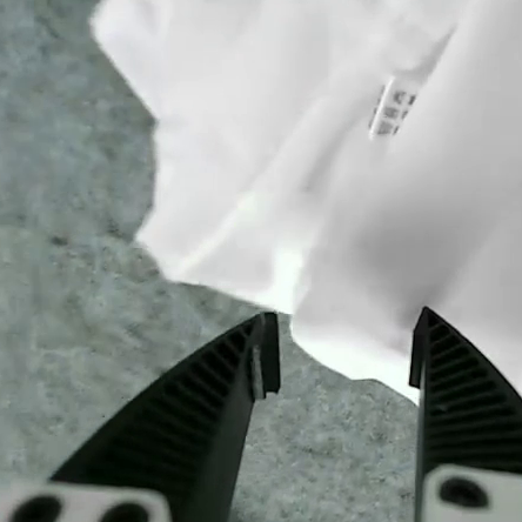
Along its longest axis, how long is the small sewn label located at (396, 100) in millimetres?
16 millimetres
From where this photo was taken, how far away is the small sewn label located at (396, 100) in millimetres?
145 millimetres
